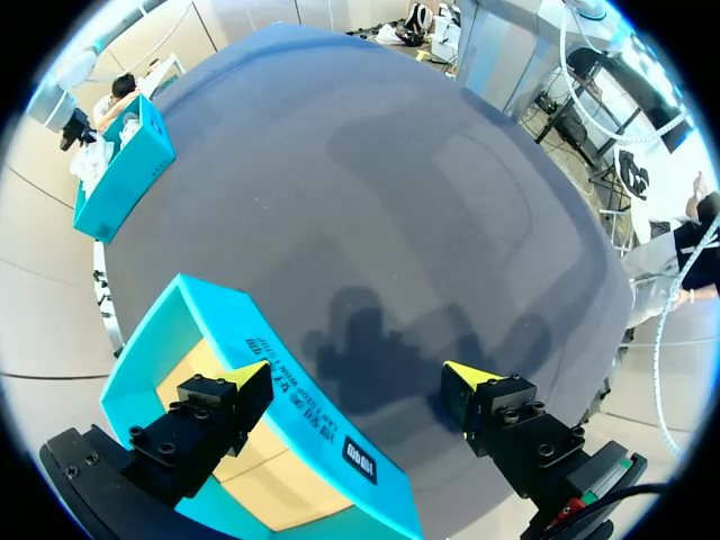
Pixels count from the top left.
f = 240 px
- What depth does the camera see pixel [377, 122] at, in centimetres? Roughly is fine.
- 37 cm or so.
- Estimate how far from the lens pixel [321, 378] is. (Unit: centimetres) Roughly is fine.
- It's roughly 29 cm from the lens.
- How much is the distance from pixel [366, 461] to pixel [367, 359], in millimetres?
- Approximately 133 mm.
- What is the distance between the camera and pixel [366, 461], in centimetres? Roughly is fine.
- About 21 cm from the camera.
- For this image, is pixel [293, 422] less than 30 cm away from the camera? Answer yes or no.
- yes
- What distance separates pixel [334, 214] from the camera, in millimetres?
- Depth: 336 mm.
